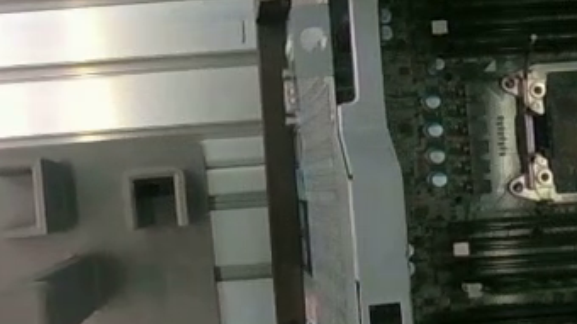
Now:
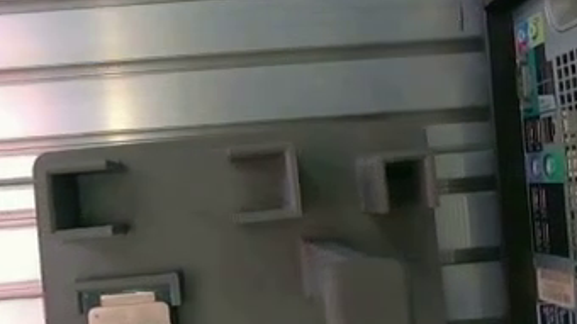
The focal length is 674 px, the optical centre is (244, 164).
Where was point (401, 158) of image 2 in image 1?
[151, 175]
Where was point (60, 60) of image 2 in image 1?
out of view
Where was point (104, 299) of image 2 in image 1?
out of view
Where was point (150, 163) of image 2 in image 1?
out of view
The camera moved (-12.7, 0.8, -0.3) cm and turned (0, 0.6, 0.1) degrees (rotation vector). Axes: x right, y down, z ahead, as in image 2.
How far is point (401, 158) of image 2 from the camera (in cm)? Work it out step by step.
Match in image 1: (151, 175)
Lens distortion: small
Corrected for the turn = (151, 175) rotated by (0, -0.6, -0.1) degrees = (144, 175)
Disparity in x = 144 - 401 = -257 px
Pixels from centre = 144 - 244 = -100 px
Depth = (focal length · move right - pixels from centre · move ahead) / disparity = (674 · (-12.7) - (-100) · (-0.3)) / (-257) = (-8559.8 - 30) / (-257) = -8589.8 / (-257) = 33.4 cm
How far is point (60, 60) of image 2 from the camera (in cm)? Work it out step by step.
Match in image 1: out of view, so can't triangulate
Depth ≈ 37.4 cm
